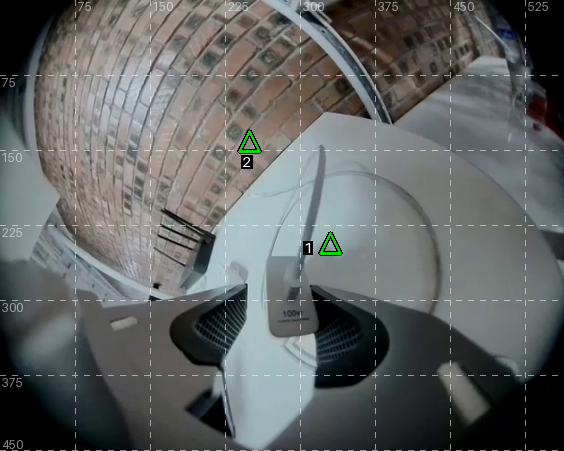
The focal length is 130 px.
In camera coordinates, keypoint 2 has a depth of 342 millimetres.
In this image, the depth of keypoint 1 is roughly 125 millimetres.
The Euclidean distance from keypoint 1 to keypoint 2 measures 361 millimetres.
